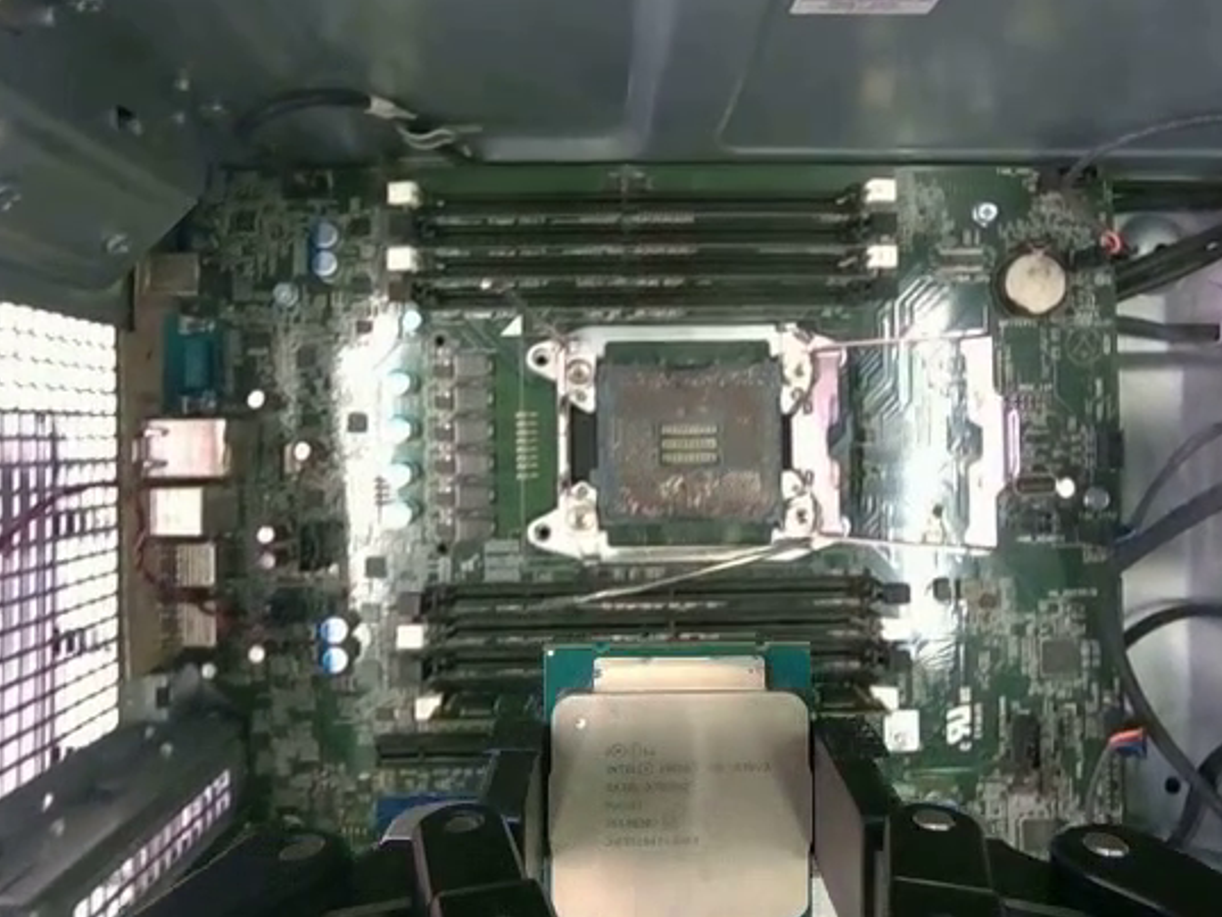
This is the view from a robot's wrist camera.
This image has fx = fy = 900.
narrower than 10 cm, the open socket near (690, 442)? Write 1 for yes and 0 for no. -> 1
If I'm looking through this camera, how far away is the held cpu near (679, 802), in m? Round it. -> 0.14 m from the camera.
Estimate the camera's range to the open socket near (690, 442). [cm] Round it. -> 29 cm from the camera.
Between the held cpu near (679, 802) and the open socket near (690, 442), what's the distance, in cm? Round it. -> My estimate is 16 cm.
